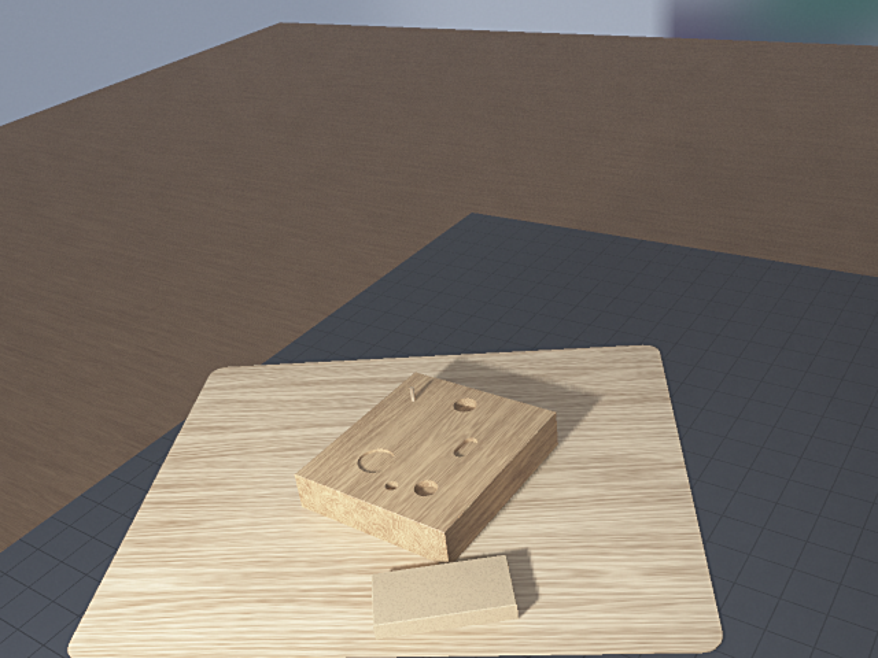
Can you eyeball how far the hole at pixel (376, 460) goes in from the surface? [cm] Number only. 0.3
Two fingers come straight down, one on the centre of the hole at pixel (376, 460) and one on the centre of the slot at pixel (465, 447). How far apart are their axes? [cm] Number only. 8.6
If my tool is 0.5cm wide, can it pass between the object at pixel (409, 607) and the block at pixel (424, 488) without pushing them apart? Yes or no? yes
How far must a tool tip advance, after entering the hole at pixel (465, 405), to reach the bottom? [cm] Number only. 1.0
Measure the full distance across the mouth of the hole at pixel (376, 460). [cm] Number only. 3.6
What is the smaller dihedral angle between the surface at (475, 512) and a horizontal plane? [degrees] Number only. 89
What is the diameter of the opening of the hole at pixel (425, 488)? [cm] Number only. 2.2
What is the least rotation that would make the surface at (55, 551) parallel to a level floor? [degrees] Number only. 0
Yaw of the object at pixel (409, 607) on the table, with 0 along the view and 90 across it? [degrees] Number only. 89
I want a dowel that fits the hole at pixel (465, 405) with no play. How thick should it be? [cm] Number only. 2.4
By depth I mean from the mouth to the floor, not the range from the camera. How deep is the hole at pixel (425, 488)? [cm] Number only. 0.7
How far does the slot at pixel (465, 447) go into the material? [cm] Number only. 0.4
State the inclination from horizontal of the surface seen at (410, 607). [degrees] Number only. 0
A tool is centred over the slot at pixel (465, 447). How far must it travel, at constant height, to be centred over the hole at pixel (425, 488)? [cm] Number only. 6.7
